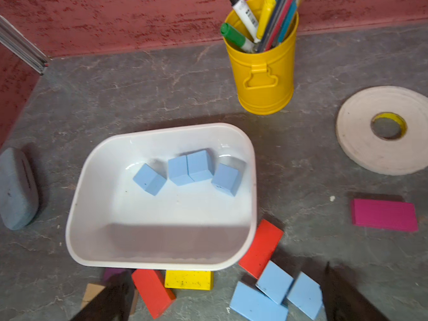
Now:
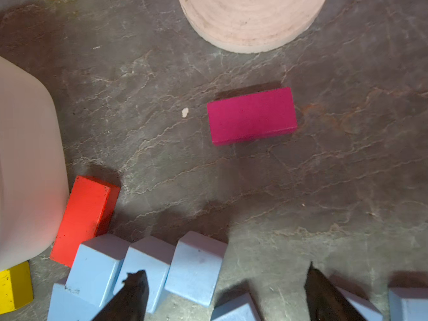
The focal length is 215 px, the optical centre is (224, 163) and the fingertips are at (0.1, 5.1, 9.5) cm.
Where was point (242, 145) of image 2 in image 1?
[372, 229]
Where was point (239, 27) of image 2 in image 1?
[378, 159]
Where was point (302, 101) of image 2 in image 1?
[418, 213]
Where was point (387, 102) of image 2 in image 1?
out of view
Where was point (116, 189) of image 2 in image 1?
[282, 233]
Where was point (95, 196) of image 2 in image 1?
[274, 234]
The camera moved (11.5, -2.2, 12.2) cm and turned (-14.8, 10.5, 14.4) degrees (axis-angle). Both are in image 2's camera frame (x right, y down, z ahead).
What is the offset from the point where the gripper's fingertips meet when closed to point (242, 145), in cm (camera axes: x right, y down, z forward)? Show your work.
In image 1: (372, 229)
Lens distortion: small
Corrected for the turn = (372, 229) rotated by (14.8, -10.5, -14.4) degrees = (321, 139)
Parallax in x = 321 - 242 = 79 px
Pixels from centre = 321 - 224 = 97 px
Depth = (focal length * move right - pixels from centre * move ahead) / parallax = (215 * 11.5 - 97 * 12.2) / 79 = (2472.5 - 1183.4) / 79 = 1289.1 / 79 = 16.3 cm
Right of the camera = (x - centre x) * depth / focal length = (242 - 224) * 16.3 / 215 = 1.4 cm
Down from the camera = (y - centre y) * depth / focal length = (145 - 163) * 16.3 / 215 = -1.4 cm
Offset = (right, down, depth) - fingertips = (1.4, -1.4, 16.3) - (0.1, 5.1, 9.5) = (1.3, -6.5, 6.8) cm
Between the fingers? no
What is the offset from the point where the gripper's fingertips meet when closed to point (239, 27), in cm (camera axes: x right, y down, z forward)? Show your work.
In image 1: (378, 159)
Lens distortion: small
Corrected for the turn = (378, 159) rotated by (14.8, -10.5, -14.4) degrees = (320, 73)
Parallax in x = 320 - 239 = 81 px
Pixels from centre = 320 - 224 = 96 px
Depth = (focal length * move right - pixels from centre * move ahead) / parallax = (215 * 11.5 - 96 * 12.2) / 81 = (2472.5 - 1171.2) / 81 = 1301.3 / 81 = 16.1 cm
Right of the camera ~ 1.1 cm
Down from the camera ~ -9.5 cm
Offset = (right, down, depth) - fingertips = (1.1, -9.5, 16.1) - (0.1, 5.1, 9.5) = (1.0, -14.6, 6.6) cm
Between the fingers? no
